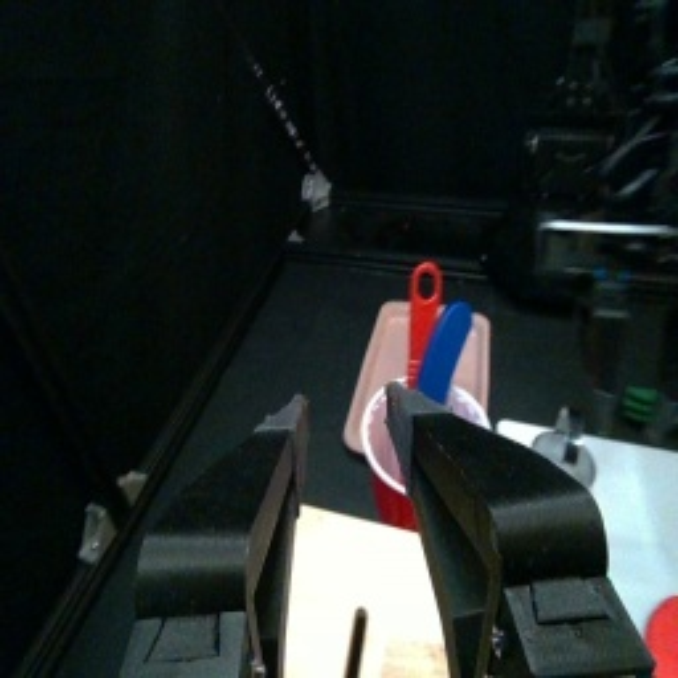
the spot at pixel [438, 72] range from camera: 27.2 inches
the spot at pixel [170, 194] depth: 18.2 inches
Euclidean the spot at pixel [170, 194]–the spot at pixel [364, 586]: 14.9 inches
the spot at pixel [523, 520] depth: 2.8 inches
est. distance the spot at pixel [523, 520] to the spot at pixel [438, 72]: 28.7 inches
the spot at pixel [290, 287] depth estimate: 25.8 inches
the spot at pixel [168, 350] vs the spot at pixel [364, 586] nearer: the spot at pixel [364, 586]
